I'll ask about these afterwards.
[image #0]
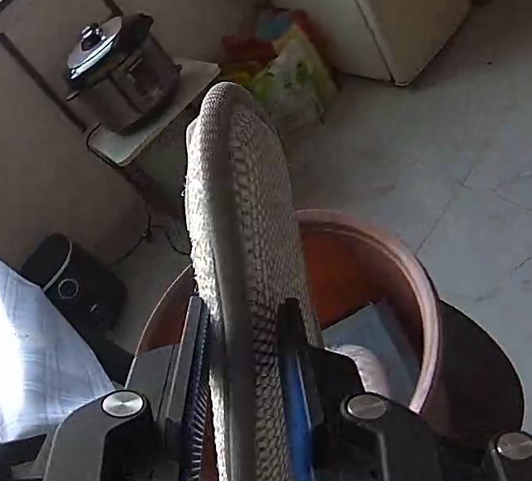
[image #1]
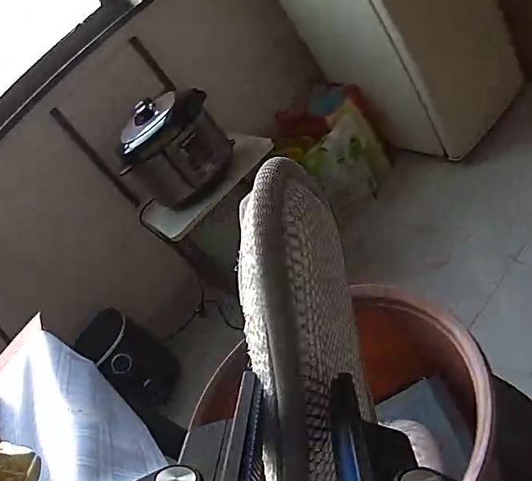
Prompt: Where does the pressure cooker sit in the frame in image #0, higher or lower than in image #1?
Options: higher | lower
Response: higher

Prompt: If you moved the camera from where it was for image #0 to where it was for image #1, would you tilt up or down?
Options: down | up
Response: up

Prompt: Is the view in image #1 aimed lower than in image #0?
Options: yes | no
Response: no

